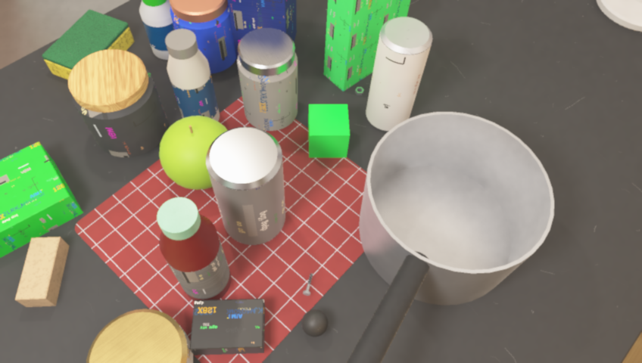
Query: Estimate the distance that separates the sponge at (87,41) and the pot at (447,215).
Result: The segment joining the sponge at (87,41) and the pot at (447,215) has a length of 48.0 centimeters.
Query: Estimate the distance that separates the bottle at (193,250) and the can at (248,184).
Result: The segment joining the bottle at (193,250) and the can at (248,184) has a length of 7.0 centimeters.
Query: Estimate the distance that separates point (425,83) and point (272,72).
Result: The segment joining point (425,83) and point (272,72) has a length of 23.0 centimeters.
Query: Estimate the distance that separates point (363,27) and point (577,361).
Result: The segment joining point (363,27) and point (577,361) has a length of 40.5 centimeters.
